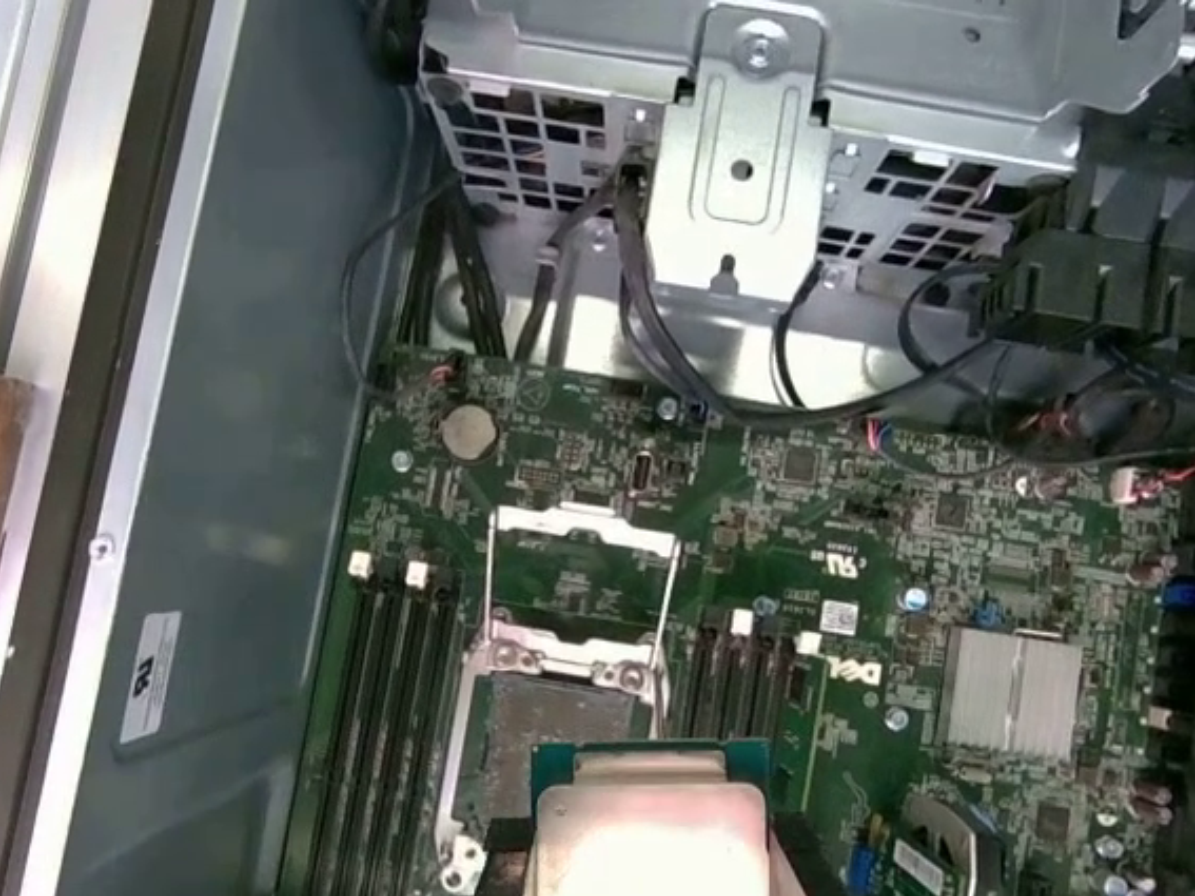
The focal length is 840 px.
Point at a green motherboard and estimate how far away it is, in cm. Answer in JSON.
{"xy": [934, 641], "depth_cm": 30.5}
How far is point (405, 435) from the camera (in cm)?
31.4
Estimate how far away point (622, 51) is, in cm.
24.0
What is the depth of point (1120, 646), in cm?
30.4
